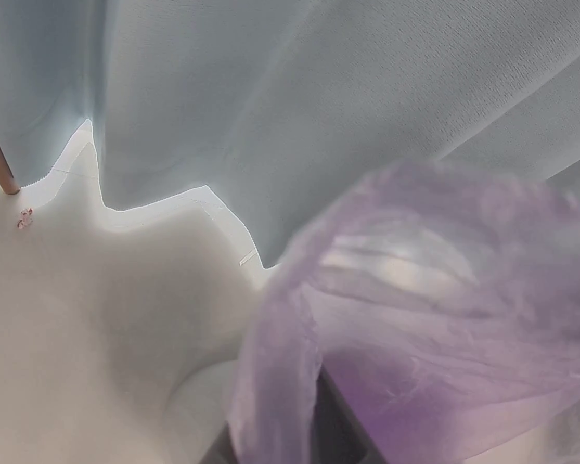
I want to know how far point (247,160) is from point (369,145). Measure in centimetres.
15.2

I want to know how far point (375,73) is from point (111,386). Measure in centimetres.
40.0

I want to know how far point (113,247) is from point (471,54). Measure in centimetres.
40.6

I want to know how far point (369,145) is from the camera. Measure in centimetres.
21.0

Point (375,73) and point (247,160): which is further from the camera?
point (247,160)

Which lies at a shorter distance from the camera: point (131,302) or point (471,54)?
point (471,54)

